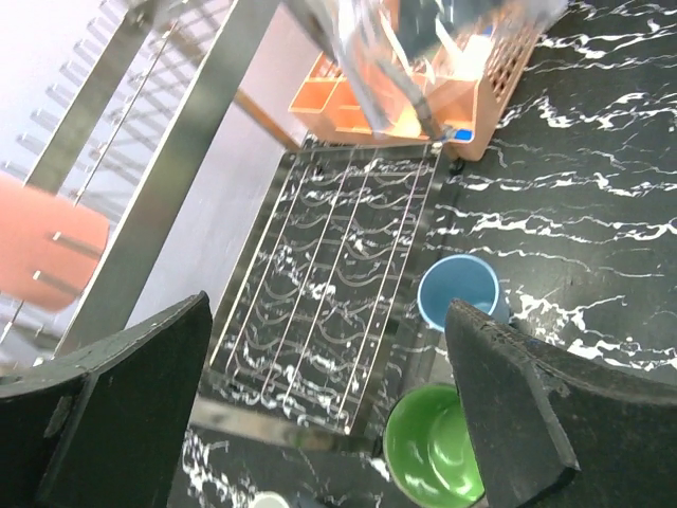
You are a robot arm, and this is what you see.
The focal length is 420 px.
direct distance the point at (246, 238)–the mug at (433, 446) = 43.8 centimeters
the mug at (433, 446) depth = 44.1 centimeters
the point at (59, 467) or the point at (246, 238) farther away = the point at (246, 238)
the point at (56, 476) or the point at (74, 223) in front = the point at (56, 476)
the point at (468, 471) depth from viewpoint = 41.9 centimeters
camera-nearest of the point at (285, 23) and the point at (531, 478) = the point at (531, 478)
